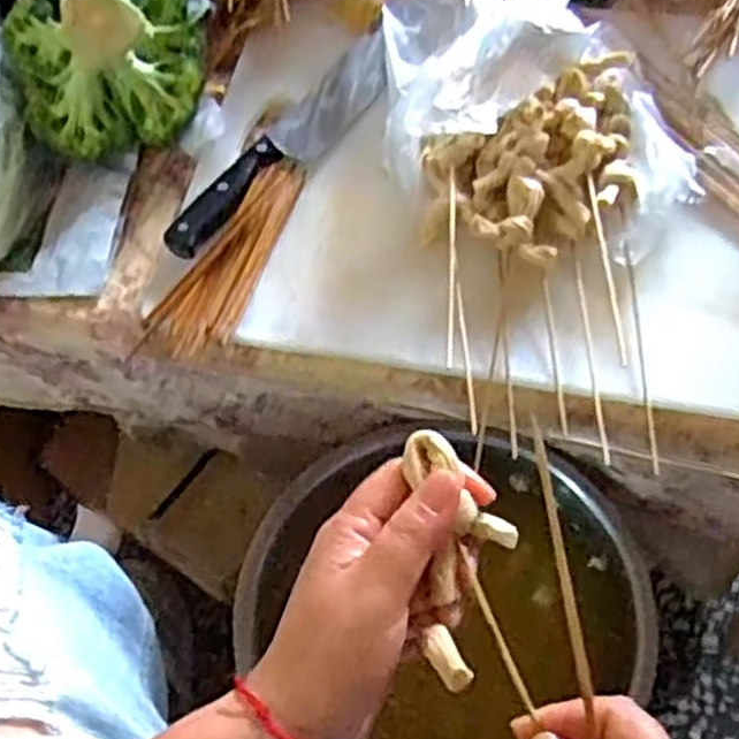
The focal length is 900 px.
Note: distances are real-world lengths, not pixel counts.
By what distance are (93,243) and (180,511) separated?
338 mm

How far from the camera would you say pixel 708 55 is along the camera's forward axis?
24.59 inches

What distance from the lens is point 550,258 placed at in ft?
1.779

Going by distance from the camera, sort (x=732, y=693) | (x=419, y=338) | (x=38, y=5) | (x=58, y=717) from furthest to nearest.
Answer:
(x=732, y=693), (x=38, y=5), (x=419, y=338), (x=58, y=717)

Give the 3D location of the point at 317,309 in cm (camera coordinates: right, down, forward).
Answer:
(-3.3, -3.7, 55.9)

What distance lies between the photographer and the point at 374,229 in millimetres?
583

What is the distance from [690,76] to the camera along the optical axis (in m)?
0.623

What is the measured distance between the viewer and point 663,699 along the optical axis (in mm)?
833

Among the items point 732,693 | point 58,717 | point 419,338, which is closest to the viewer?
point 58,717

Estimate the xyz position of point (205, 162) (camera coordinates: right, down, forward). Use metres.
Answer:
(-0.113, -0.143, 0.625)

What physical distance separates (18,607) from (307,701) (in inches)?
8.12

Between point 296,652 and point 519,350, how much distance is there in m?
0.266

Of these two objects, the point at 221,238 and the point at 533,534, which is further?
the point at 533,534

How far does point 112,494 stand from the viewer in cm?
85.9

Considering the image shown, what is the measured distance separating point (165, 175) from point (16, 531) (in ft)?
0.864

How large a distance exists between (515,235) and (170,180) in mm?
247

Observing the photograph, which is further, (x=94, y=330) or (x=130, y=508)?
(x=130, y=508)

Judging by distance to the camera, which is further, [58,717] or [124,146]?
[124,146]

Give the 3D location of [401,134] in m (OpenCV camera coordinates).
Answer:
(0.018, -0.137, 0.526)

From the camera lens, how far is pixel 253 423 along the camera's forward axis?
679mm

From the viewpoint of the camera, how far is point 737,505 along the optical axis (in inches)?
23.06

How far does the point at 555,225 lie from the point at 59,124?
33.5 centimetres

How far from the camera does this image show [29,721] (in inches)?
16.75
